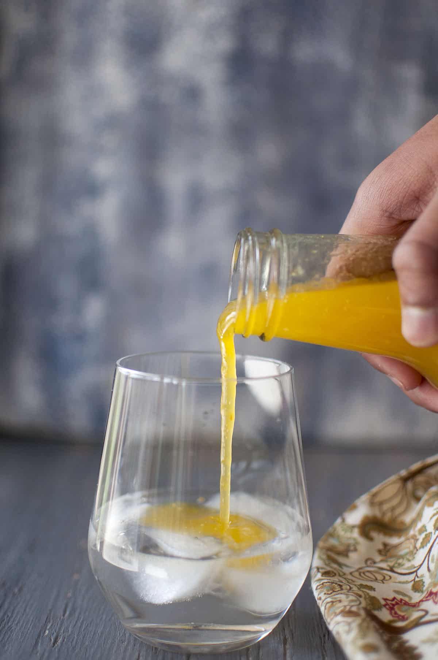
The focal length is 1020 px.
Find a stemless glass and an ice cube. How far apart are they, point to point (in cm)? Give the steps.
Stemless glass: at (188, 471), depth ≈ 38.4 cm
Ice cube: at (269, 518), depth ≈ 39.5 cm
Difference in the image plane ≈ 3.7 cm
Depth difference = 39.5 − 38.4 = 1.1 cm
Straight-line distance = √(difference in the image plane² + depth difference²) = √(3.7² + 1.1²) = 3.9 cm
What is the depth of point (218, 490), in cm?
39.8
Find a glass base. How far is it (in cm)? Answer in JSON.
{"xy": [198, 637], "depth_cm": 38.8}
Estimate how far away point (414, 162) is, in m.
0.504
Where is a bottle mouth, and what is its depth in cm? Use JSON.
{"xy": [258, 279], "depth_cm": 41.1}
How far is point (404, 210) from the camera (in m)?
0.523
